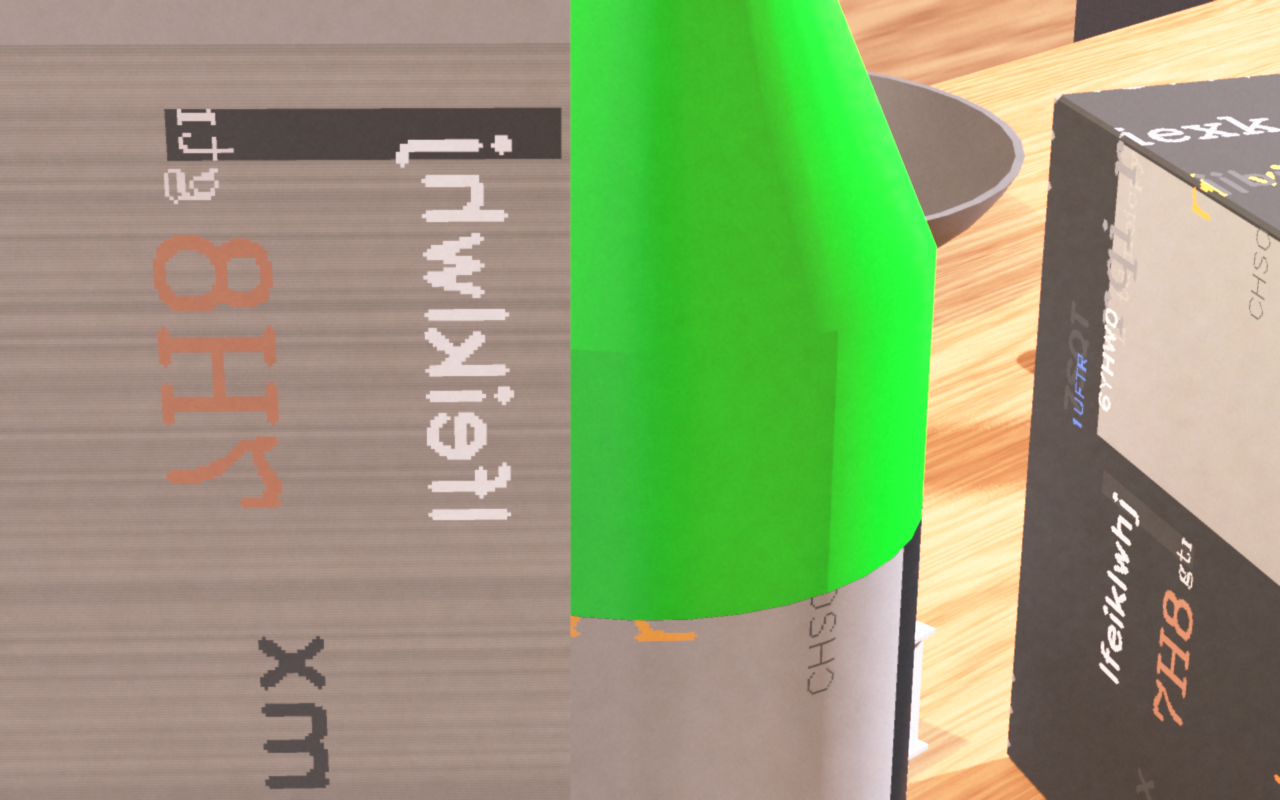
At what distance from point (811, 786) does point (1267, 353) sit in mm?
159

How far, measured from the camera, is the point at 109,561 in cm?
20.9

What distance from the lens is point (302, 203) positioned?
0.199m

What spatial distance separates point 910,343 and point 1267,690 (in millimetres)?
175

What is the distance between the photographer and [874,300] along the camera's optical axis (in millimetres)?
340

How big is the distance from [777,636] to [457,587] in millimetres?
141

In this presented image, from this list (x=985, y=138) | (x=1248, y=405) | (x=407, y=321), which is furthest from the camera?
(x=985, y=138)

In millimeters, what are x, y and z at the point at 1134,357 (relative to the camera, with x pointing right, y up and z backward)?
(94, 8, -527)

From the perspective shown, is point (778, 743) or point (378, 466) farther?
point (778, 743)

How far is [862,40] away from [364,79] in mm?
1161

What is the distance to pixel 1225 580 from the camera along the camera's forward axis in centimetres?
50.4

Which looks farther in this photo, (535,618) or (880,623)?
(880,623)

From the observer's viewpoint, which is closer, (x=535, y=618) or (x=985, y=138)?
(x=535, y=618)

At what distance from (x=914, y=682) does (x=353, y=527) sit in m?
0.402

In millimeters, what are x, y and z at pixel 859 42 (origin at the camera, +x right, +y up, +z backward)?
(106, 173, -1338)

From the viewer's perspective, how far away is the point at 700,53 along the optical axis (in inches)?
12.97

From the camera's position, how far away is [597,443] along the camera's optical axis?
1.096ft

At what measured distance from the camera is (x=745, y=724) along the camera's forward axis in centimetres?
35.1

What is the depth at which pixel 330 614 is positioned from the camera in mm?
212

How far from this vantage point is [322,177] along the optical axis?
19.8 cm

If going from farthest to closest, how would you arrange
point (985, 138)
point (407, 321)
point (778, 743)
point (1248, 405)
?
1. point (985, 138)
2. point (1248, 405)
3. point (778, 743)
4. point (407, 321)

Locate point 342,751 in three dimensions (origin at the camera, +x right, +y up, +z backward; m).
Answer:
(-0.023, -0.028, -0.217)

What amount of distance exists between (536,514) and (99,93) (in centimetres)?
4.5
